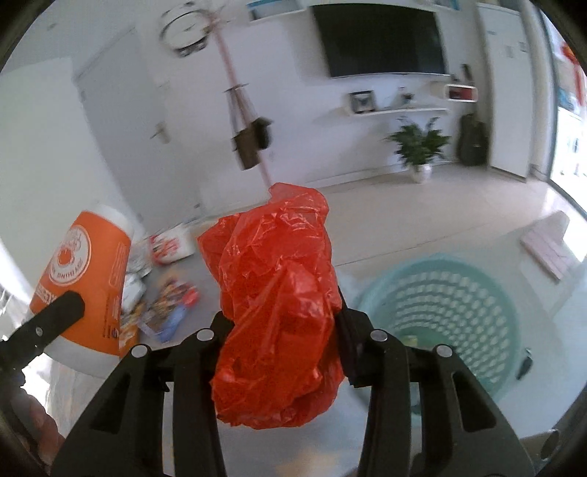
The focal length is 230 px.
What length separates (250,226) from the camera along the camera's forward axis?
9.4cm

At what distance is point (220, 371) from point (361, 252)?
123.8 centimetres

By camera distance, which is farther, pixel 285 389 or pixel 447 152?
pixel 447 152

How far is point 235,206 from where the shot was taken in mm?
2004

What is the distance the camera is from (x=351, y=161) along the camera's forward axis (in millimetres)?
1759

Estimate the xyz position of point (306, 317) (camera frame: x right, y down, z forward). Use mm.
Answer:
(4, 27, 75)

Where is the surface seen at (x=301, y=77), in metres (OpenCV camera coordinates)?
(0.056, -1.155, 1.322)

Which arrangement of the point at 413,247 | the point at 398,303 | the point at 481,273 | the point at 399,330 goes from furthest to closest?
the point at 413,247 → the point at 399,330 → the point at 398,303 → the point at 481,273

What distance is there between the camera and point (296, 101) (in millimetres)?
1440

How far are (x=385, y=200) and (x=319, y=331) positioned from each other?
1.634 m

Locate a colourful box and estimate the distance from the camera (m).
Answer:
[169, 308], 0.249 m

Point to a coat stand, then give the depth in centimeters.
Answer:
(225, 54), 102.2 centimeters

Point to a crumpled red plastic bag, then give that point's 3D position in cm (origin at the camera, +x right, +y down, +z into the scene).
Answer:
(277, 305), at (-0.5, 2.2, 7.3)

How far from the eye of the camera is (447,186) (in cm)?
147.1

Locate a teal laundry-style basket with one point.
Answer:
[488, 290]

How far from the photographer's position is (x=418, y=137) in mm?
1362

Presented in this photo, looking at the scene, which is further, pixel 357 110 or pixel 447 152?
pixel 447 152

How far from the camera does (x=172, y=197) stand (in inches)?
74.80

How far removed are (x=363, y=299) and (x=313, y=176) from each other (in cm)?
165.3

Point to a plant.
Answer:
[418,147]

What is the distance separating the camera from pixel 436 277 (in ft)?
1.051

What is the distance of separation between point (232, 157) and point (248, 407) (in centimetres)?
185.5
